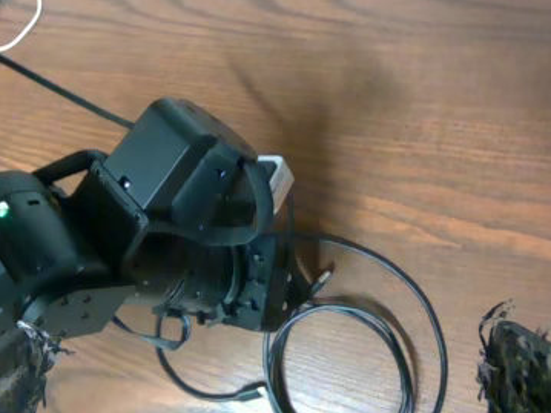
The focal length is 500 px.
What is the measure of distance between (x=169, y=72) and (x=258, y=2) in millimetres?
127

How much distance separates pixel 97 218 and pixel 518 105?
36.9 centimetres

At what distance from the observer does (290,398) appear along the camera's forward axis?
438 mm

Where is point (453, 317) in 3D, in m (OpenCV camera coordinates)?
(0.145, 0.090, 0.416)

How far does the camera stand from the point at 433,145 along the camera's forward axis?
45.4cm

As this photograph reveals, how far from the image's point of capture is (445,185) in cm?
44.2

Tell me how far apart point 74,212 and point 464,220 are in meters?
0.317

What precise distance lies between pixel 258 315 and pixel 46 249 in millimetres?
168

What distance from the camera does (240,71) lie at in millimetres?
533

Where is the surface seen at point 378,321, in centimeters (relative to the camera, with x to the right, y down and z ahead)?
(8.7, 9.8, 42.9)

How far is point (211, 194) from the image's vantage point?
0.843ft

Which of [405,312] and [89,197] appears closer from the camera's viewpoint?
[89,197]

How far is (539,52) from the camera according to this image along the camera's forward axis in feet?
1.464

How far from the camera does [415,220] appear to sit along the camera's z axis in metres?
0.443

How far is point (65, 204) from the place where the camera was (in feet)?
0.861

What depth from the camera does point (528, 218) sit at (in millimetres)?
417

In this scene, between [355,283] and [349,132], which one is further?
[349,132]

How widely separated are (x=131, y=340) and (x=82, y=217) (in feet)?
0.893

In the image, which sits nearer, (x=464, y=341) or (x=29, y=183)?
(x=29, y=183)

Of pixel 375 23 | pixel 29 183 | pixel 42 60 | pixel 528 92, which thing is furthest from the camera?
pixel 42 60

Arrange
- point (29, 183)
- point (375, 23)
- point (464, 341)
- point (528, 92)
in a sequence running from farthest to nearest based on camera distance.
point (375, 23), point (528, 92), point (464, 341), point (29, 183)

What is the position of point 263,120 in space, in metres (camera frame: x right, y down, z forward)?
(-0.013, -0.088, 0.510)

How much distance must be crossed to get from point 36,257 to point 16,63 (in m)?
0.523
